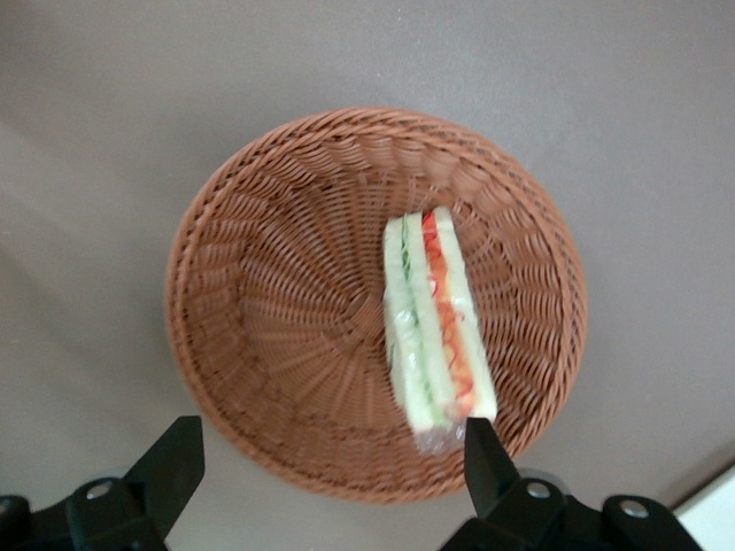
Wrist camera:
<question>Determine whether the sandwich at (436, 321) is positioned farther from the camera than the basket at (277, 299). Reply YES or NO.</question>
<answer>NO</answer>
<question>I need to know: is the surface at (25, 219) nearer the camera than the surface at (464, 214) is? Reply YES or NO.</question>
<answer>NO</answer>
<question>Let me check the distance from the basket at (277, 299) to the sandwich at (436, 321).</question>
<answer>14.5cm</answer>
<question>depth check: the surface at (512, 234) beyond the surface at (640, 433)? Reply YES or NO.</question>
<answer>NO</answer>
<question>Distance from the surface at (207, 96) to the surface at (464, 214)?</question>
<answer>20.9cm</answer>
